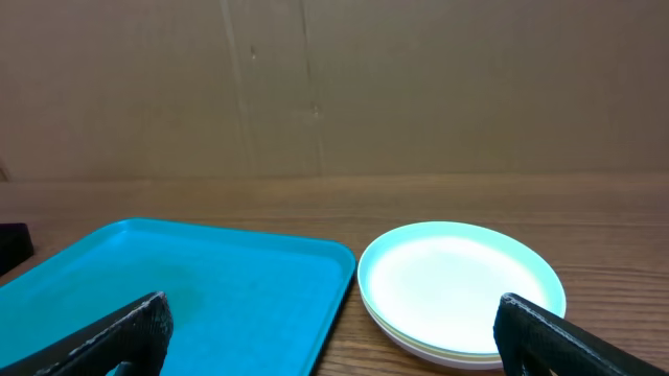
- If you stretched a string from the cardboard wall at [335, 85] straight to the tray at [179, 298], how long would it be?
- 0.401 m
- camera to the tray at [179, 298] distance pls
- 0.377 m
- Check: the surface at [39, 37] nearer than 0.3 m to camera?
- no
- how far away is the cardboard wall at [335, 85] from the camera in this shot
- 0.579 m
- Give me the range from the camera to the plates at [452, 292].
- 0.335 m
- What's the depth to the surface at [539, 241]?
- 0.400 m
